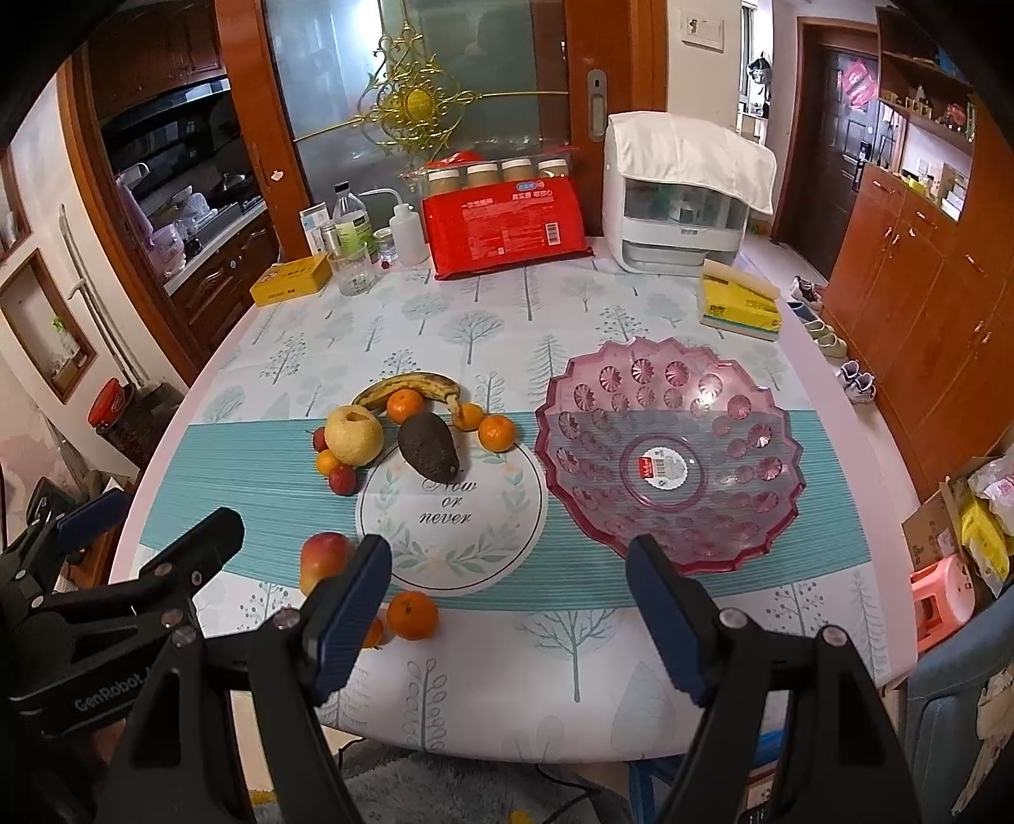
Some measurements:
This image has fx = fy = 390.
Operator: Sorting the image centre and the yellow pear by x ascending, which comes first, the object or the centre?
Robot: the object
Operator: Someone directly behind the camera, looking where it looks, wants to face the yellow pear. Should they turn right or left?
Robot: left
